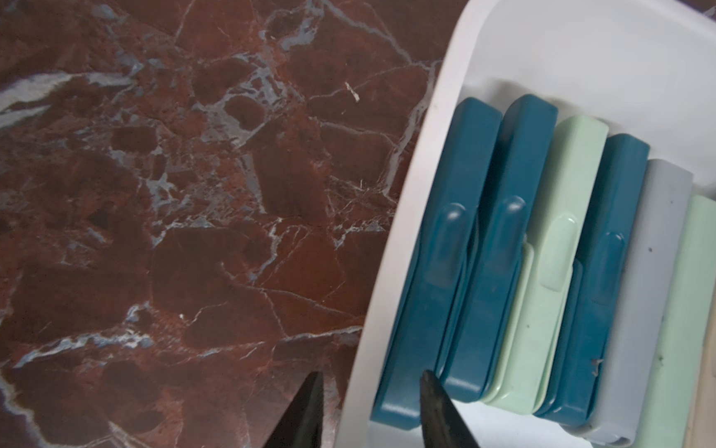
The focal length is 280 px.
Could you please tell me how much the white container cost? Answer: I'm sorry, but the photo doesn't show what the container cost.
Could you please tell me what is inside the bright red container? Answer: The container is actually white; it holds long, narrow items in several colours.
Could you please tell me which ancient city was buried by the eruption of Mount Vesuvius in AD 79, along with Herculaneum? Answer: The Roman city of Pompeii was buried by that eruption.
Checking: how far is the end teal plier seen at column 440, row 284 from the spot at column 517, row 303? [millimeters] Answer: 41 mm.
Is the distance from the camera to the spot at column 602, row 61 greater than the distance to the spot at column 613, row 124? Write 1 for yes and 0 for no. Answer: 0
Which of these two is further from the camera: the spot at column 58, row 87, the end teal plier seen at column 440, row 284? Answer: The spot at column 58, row 87.
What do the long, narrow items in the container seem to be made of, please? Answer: Plastic, it seems.
